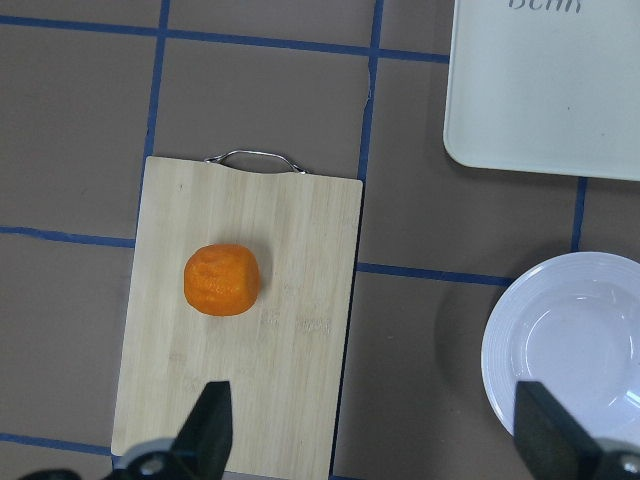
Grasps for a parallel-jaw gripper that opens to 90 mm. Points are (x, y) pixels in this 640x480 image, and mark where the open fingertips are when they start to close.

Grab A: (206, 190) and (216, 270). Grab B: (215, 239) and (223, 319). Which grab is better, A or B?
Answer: B

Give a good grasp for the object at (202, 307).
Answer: [[179, 278], [265, 279]]

